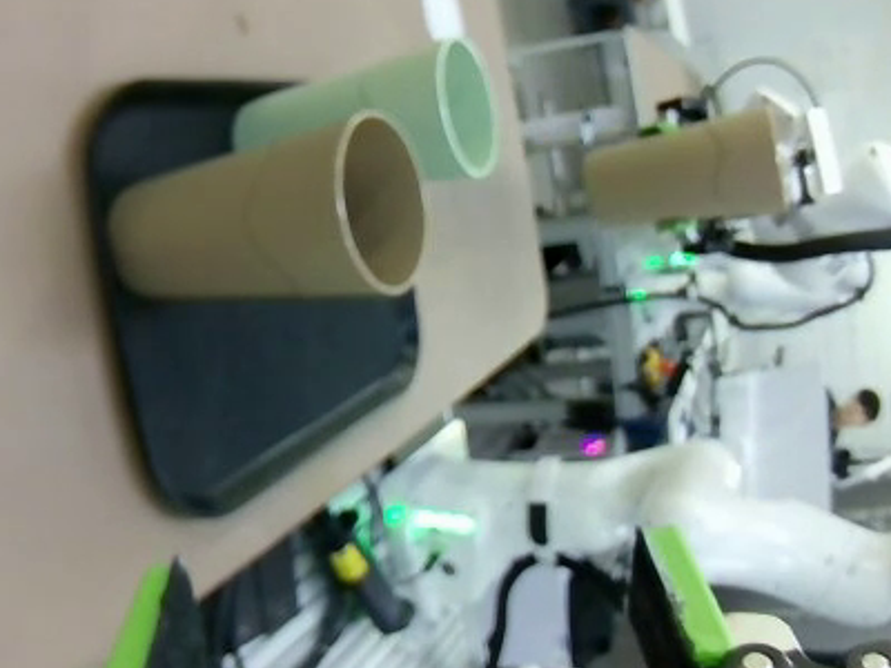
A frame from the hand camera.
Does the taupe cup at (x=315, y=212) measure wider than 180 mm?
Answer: no
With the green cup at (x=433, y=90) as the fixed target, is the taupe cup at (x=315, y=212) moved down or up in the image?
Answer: up
